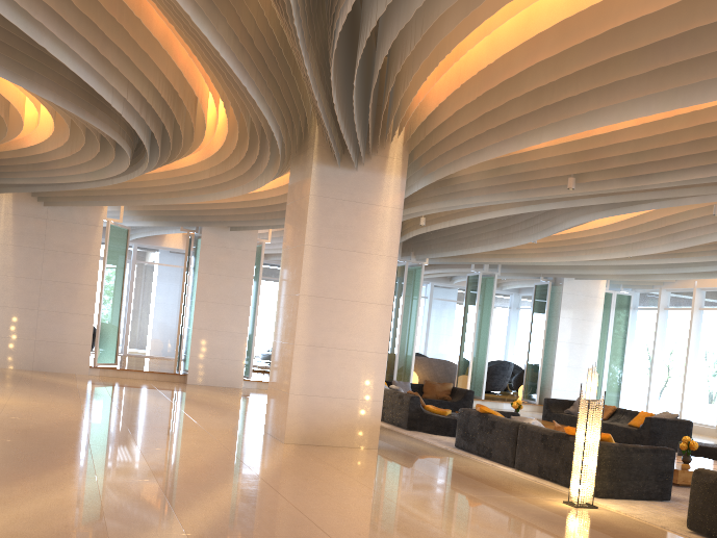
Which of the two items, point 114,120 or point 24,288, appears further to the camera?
point 24,288

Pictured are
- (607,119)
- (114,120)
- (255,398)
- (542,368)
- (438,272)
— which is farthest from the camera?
(438,272)

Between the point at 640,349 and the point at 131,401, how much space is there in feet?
48.0

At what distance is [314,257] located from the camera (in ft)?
38.3

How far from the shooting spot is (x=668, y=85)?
728 cm

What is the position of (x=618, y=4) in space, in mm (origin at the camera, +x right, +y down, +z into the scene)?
(1879, -1894, 6825)

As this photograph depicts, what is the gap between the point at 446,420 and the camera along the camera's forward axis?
47.0ft

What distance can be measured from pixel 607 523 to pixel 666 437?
8.27 m

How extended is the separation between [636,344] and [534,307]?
2.99 meters

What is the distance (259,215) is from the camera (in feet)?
62.1

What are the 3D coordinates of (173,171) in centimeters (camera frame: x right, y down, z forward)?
(-318, -166, 1630)

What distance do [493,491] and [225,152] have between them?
7109 millimetres

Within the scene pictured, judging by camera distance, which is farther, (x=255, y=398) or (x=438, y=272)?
(x=438, y=272)

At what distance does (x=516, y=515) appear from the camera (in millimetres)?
7890

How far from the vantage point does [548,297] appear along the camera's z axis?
23734 mm

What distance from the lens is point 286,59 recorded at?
8.89m

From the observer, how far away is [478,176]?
12864 millimetres

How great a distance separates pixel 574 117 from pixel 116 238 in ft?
47.0

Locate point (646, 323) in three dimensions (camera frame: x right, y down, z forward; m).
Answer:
(7.69, 1.43, 24.32)

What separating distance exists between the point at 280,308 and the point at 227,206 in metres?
7.00

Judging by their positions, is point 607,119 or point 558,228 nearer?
point 607,119

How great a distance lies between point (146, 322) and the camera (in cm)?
2790

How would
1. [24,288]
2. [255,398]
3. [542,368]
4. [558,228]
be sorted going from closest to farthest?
[558,228]
[255,398]
[24,288]
[542,368]
